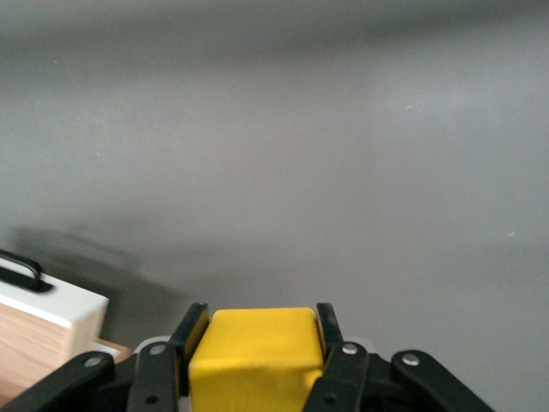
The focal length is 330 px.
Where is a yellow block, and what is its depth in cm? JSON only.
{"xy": [256, 362], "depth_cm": 11.7}
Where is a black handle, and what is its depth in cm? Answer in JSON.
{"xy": [33, 283], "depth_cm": 46.1}
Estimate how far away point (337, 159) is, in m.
0.524
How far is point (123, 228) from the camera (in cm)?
58.9
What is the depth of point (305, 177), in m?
0.535
